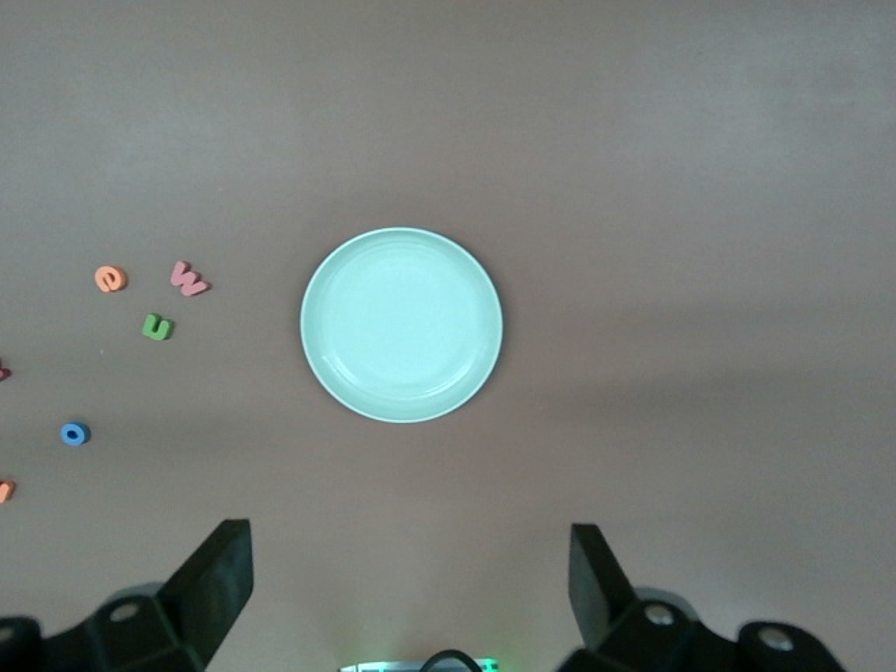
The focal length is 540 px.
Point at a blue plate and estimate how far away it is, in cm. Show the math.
Location: (402, 328)
Edges: (301, 325), (501, 325)
Size in the image = 501 - 301 = 200 px
Actual size ≈ 19.8 cm
Distance from the camera = focal length × actual size / size in the image = 540 × 19.8 / 200 = 53.5 cm
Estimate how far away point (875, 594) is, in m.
0.64
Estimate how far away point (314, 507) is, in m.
0.61
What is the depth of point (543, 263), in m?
0.55
